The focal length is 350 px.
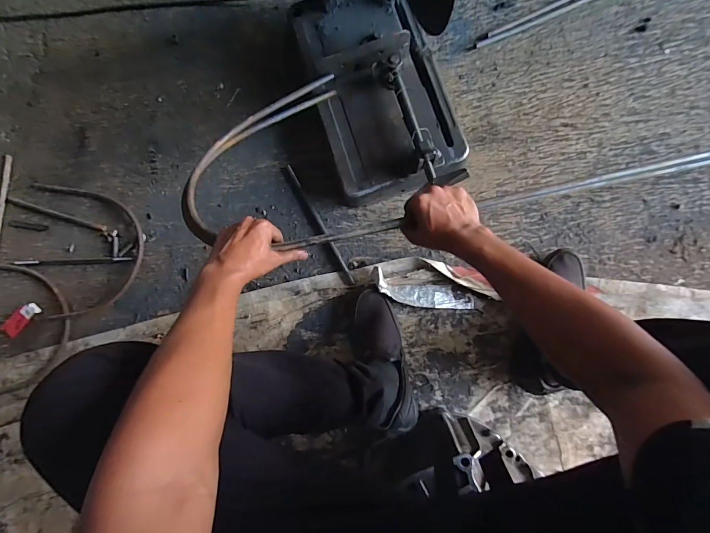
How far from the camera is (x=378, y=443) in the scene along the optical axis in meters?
0.659

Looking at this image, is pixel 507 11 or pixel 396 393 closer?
pixel 396 393

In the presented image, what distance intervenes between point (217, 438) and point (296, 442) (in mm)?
442

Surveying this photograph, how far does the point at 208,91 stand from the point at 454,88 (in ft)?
1.789

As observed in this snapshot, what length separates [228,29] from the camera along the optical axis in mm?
799

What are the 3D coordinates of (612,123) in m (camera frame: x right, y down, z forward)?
(0.520, -0.288, 0.700)

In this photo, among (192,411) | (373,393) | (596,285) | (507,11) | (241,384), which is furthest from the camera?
(507,11)

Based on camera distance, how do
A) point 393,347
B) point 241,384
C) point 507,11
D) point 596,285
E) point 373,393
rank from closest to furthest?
1. point 241,384
2. point 373,393
3. point 393,347
4. point 596,285
5. point 507,11

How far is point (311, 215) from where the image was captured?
0.742m

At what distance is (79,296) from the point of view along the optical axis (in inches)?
30.01

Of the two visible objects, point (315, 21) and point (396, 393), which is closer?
point (396, 393)

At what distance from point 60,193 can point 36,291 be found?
0.738 feet

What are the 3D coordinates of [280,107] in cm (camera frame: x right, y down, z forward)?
(-14.3, -30.5, 66.7)

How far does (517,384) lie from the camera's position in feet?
2.107

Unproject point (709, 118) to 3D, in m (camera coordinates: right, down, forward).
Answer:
(0.697, -0.290, 0.683)

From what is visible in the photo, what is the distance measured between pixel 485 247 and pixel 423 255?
28.0 cm

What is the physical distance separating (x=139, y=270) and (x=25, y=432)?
0.502 meters

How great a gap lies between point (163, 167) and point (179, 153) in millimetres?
50

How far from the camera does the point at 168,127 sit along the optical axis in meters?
0.780

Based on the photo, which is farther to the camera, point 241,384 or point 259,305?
point 259,305

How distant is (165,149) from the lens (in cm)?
78.1

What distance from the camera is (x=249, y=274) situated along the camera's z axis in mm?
428

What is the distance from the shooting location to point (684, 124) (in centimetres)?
68.5
